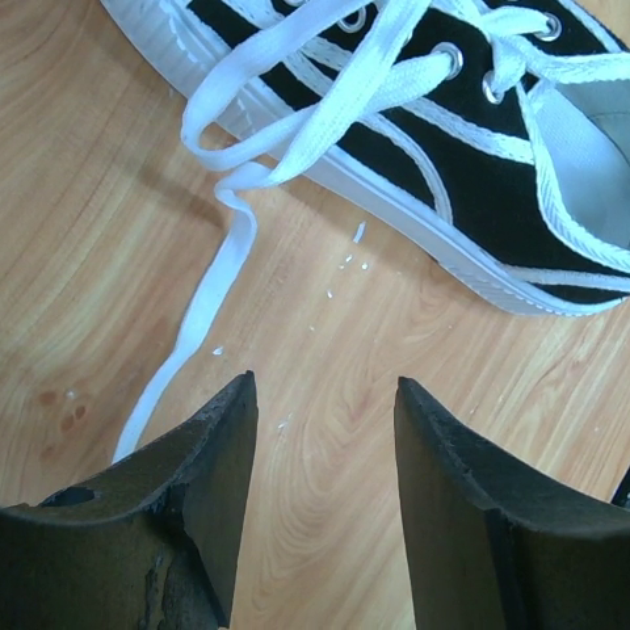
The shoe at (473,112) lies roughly 83 millimeters from the fingertips.
